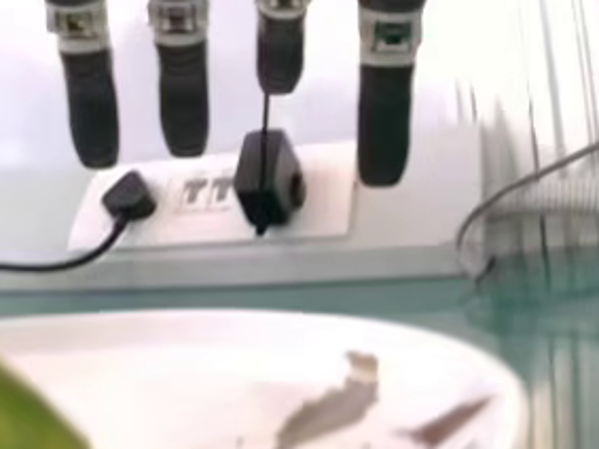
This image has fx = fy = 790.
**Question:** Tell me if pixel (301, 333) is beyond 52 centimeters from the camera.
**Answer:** No.

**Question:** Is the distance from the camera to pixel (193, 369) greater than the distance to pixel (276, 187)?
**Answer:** No.

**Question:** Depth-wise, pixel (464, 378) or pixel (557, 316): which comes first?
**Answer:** pixel (464, 378)

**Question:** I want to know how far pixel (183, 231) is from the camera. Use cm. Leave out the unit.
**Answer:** 55.6

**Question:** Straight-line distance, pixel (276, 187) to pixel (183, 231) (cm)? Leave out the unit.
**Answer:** 9.3

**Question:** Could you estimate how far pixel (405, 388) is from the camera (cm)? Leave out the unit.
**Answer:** 21.2

